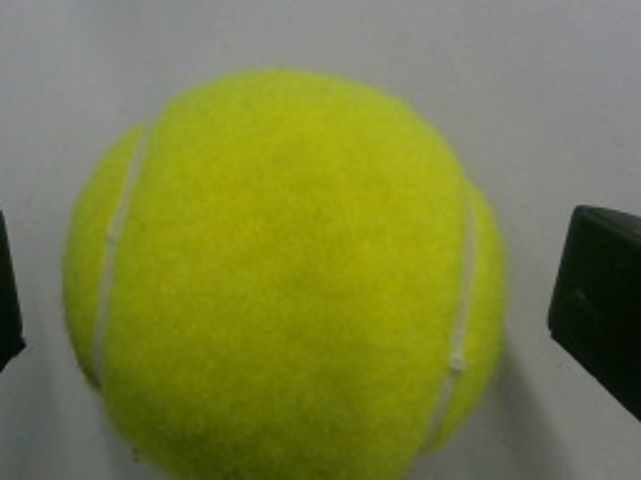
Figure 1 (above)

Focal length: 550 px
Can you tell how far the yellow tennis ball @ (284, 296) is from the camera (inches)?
2.4 inches.
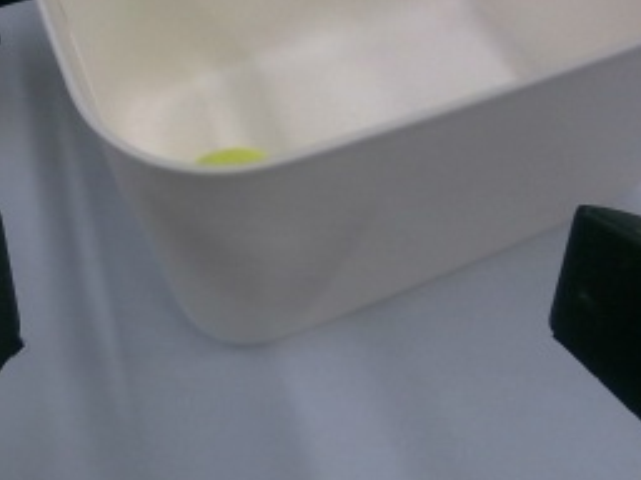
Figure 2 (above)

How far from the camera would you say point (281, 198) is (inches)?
4.8 inches.
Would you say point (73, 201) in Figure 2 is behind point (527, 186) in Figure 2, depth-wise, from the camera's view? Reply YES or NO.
YES.
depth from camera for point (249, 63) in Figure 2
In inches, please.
12.3 inches.
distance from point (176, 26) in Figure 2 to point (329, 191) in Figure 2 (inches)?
7.7 inches.
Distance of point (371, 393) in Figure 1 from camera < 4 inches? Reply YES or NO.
YES.
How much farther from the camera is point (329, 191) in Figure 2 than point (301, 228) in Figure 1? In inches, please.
2.6 inches.
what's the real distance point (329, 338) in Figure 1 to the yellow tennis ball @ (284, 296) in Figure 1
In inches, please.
0.3 inches.
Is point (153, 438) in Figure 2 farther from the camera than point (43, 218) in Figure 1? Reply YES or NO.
YES.
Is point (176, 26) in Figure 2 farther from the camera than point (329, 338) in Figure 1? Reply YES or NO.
YES.
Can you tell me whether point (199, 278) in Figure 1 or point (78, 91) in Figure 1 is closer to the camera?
Point (199, 278) in Figure 1.
